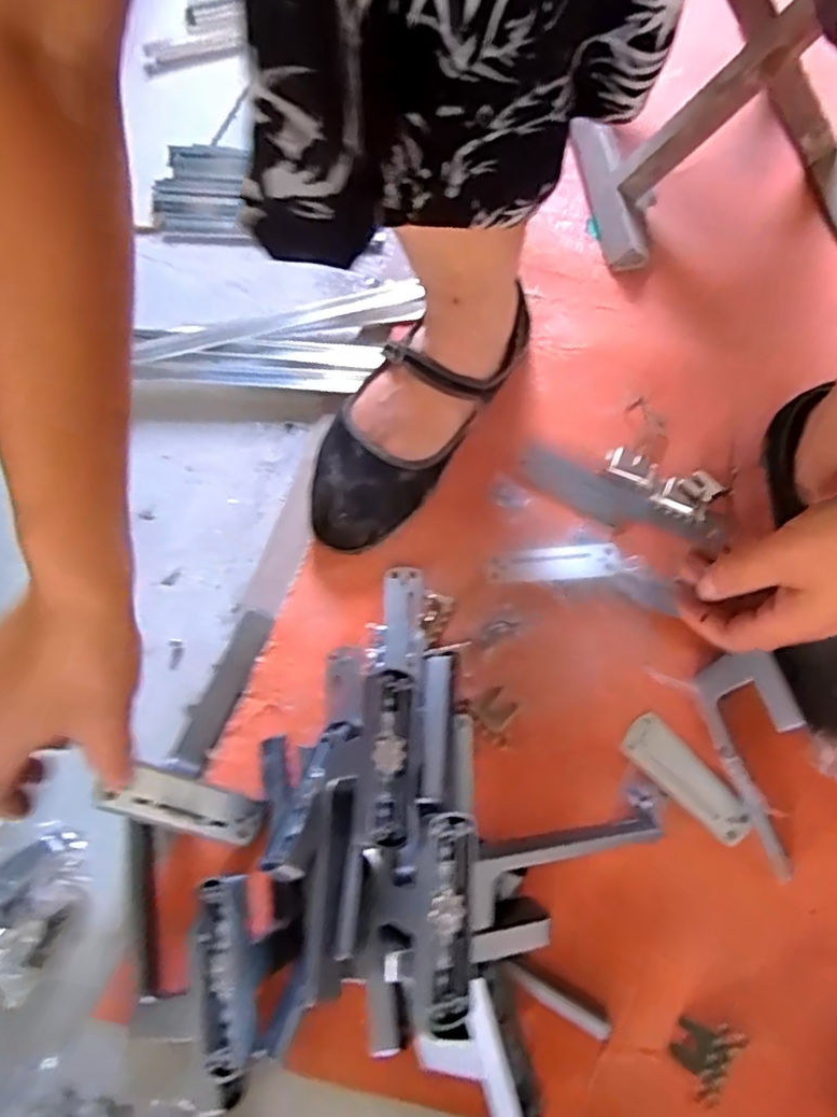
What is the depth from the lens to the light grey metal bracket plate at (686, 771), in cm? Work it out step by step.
Edge pixels: (629, 725), (746, 836)
Actual span parallel to the image plane: about 10.8 cm
Span in pixels = sqrt((746 - 629)^2 + (836 - 725)^2) = 161 px
Focal length: about 680 px
Depth = focal length * actual span / span in pixels = 680 * 10.8 / 161 = 45.6 cm
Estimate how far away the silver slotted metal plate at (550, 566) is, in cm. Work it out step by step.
Edge pixels: (492, 570), (623, 558)
Actual span parallel to the image plane: about 9.7 cm
Span in pixels = sqrt((623 - 492)^2 + (570 - 558)^2) = 132 px
Depth = focal length * actual span / span in pixels = 680 * 9.7 / 132 = 50.0 cm
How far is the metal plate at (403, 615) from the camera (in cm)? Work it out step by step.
Edge pixels: (405, 567), (403, 674)
Actual span parallel to the image plane: about 7.8 cm
Span in pixels = sqrt((405 - 403)^2 + (674 - 567)^2) = 107 px
Depth = focal length * actual span / span in pixels = 680 * 7.8 / 107 = 49.6 cm
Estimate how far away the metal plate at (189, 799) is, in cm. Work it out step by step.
Edge pixels: (101, 792), (255, 836)
Actual span parallel to the image plane: about 10.1 cm
Span in pixels = sqrt((255 - 101)^2 + (836 - 792)^2) = 160 px
Depth = focal length * actual span / span in pixels = 680 * 10.1 / 160 = 42.9 cm
